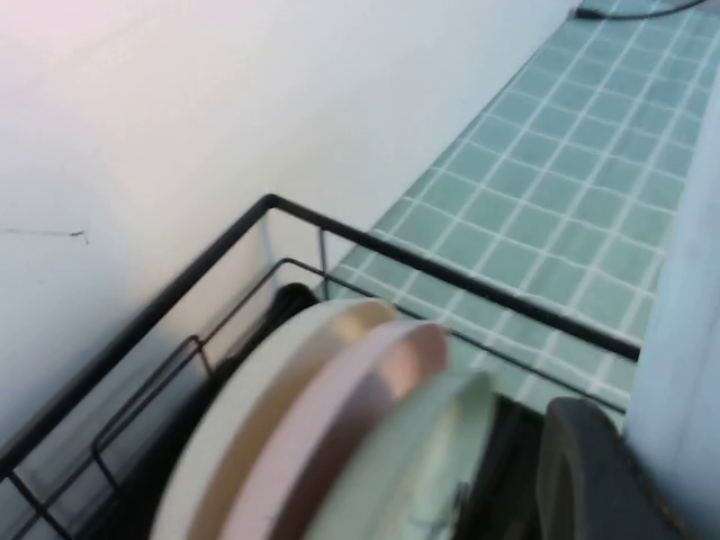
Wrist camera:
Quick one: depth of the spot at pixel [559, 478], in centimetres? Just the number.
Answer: 10.2
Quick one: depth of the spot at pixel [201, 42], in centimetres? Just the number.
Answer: 36.3
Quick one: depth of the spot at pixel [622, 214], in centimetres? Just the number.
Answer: 66.5
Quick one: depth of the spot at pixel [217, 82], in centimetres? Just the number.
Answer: 38.5
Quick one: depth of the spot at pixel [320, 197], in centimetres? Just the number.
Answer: 53.0
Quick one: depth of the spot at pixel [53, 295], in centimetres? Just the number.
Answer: 34.7
